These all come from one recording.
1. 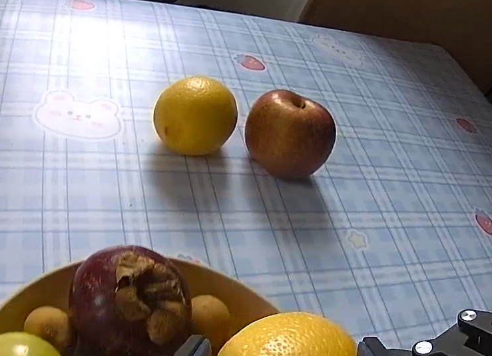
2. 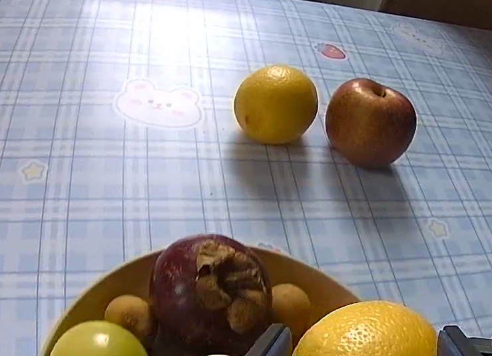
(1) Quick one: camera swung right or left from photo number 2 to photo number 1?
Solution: right
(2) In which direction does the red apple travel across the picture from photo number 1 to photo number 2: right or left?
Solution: right
